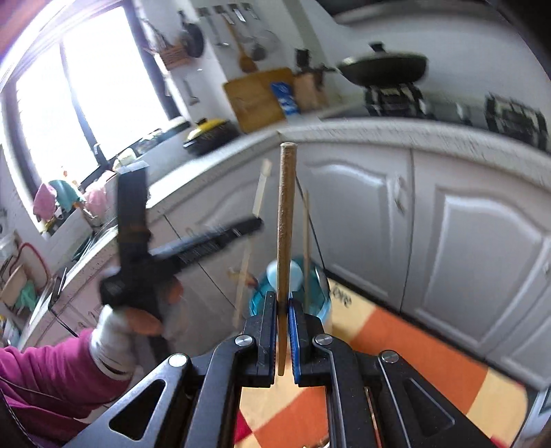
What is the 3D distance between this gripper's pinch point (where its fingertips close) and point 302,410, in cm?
26.0

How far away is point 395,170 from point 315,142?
0.836 ft

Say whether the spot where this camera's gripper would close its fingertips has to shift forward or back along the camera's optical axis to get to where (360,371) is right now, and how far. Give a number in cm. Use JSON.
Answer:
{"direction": "back", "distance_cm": 6.7}

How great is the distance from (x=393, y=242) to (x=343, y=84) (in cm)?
86.9

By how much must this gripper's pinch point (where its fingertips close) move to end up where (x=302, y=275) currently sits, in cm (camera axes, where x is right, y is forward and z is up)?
(3.7, 19.2, -1.1)

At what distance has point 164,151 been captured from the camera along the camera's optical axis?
90.5 cm

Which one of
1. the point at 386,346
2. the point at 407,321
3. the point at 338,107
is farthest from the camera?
the point at 338,107

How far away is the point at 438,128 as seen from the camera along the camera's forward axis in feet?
0.888

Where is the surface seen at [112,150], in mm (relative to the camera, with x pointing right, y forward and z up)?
(-914, 824, 523)

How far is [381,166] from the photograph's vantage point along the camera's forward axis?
0.451 meters

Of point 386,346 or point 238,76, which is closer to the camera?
point 386,346

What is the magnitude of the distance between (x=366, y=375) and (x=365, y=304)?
34.2cm

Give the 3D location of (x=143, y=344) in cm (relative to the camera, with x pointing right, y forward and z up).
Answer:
(-12.7, 15.6, -9.5)

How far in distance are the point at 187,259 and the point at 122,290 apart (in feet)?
0.199

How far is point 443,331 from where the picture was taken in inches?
22.25

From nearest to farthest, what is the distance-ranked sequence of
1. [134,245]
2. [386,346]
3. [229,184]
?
1. [134,245]
2. [386,346]
3. [229,184]

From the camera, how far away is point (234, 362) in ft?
0.218

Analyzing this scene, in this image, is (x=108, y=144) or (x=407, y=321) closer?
(x=407, y=321)

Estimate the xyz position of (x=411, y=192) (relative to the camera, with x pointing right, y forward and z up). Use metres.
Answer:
(0.320, 0.423, 0.123)

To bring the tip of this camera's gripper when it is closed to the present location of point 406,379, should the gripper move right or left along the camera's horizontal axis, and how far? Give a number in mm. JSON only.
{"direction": "right", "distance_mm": 43}

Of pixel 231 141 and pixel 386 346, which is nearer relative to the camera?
pixel 386 346

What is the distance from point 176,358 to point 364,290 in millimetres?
932

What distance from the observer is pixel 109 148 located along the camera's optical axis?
0.812 meters

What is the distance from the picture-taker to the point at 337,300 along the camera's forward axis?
39.8 cm

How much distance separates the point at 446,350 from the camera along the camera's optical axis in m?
0.231

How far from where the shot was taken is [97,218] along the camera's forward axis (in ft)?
2.464

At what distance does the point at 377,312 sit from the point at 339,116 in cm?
54.8
